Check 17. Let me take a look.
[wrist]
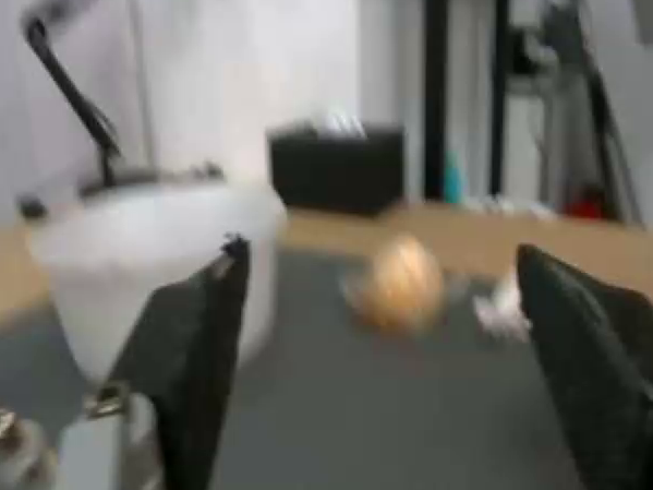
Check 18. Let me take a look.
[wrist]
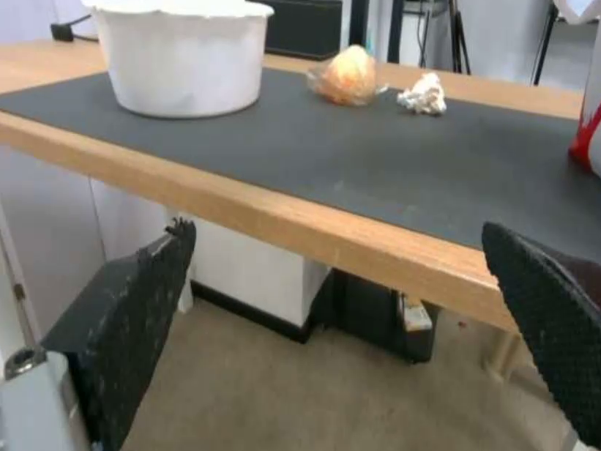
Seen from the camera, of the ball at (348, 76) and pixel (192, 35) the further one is the ball at (348, 76).
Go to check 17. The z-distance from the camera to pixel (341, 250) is 72 cm.
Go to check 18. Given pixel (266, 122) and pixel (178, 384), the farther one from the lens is pixel (178, 384).
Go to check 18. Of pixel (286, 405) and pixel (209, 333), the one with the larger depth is pixel (209, 333).
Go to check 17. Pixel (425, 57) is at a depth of 99 cm.
